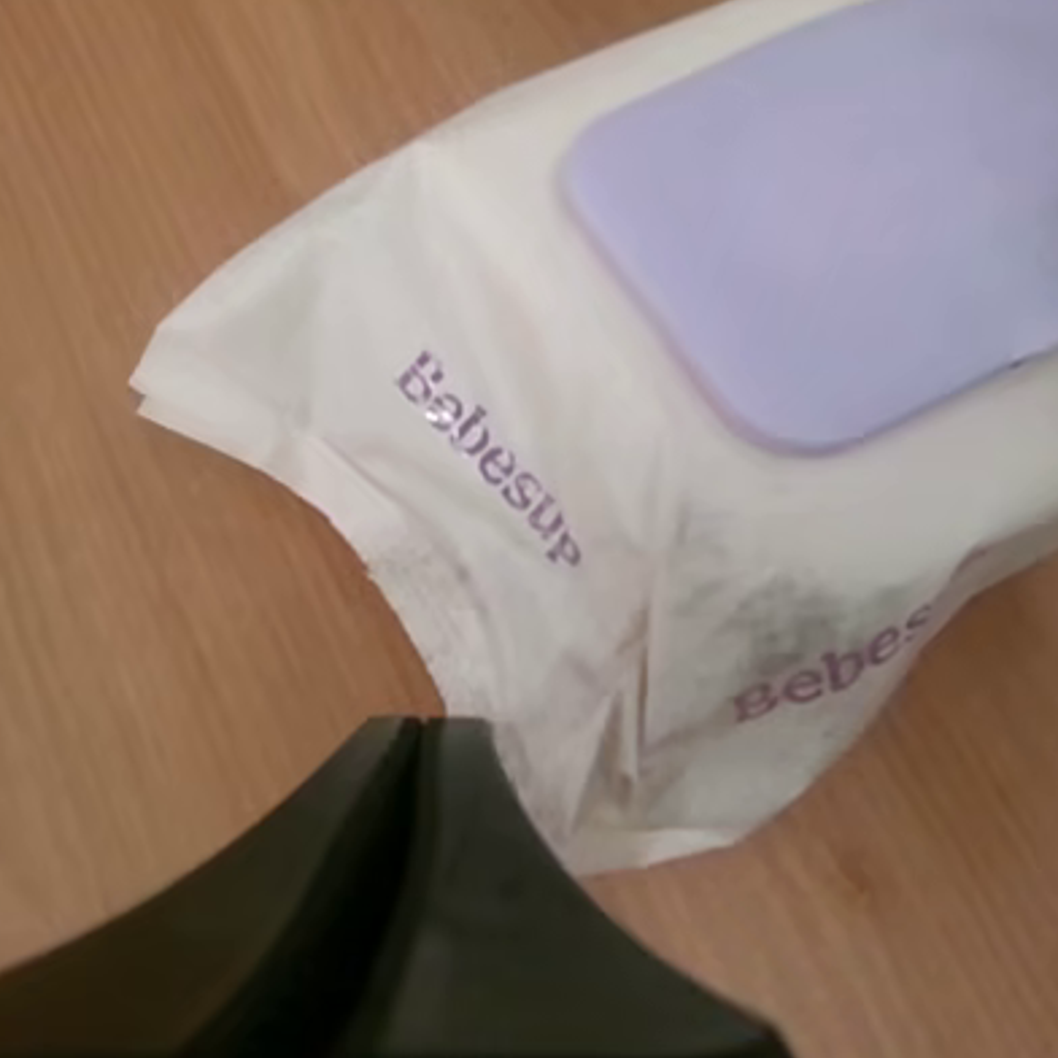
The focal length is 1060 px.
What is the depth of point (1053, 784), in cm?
20.9
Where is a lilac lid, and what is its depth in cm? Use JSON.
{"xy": [910, 195], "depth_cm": 16.5}
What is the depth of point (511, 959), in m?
0.068
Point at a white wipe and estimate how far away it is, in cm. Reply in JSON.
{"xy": [676, 608], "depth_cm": 14.9}
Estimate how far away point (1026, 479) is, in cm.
15.6
